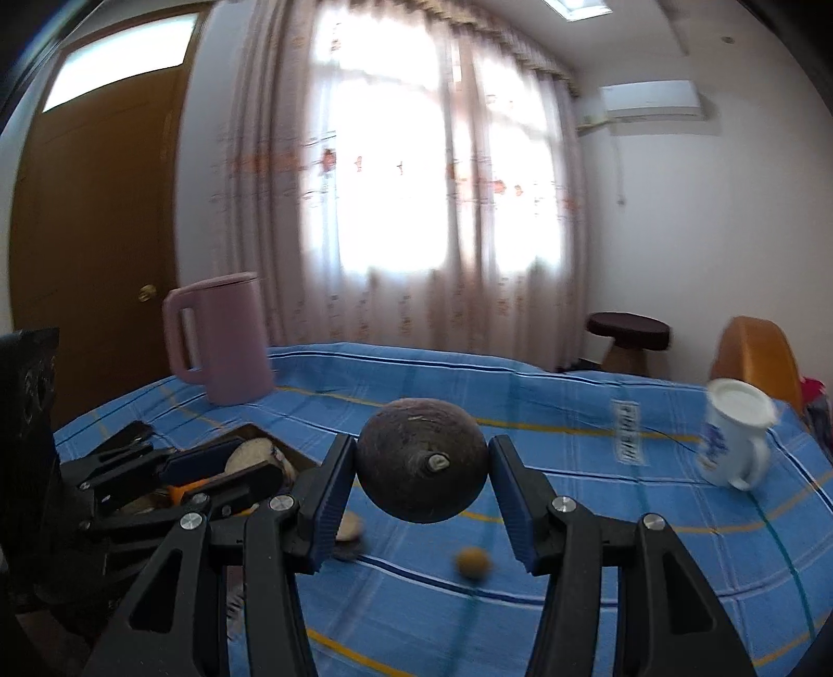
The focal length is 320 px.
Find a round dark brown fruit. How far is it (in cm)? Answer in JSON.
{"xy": [420, 454], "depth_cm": 9.8}
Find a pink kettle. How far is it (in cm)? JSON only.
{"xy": [235, 374], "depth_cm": 47.5}
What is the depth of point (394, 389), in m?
0.47
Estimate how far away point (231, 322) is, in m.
0.46
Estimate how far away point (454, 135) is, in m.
1.24
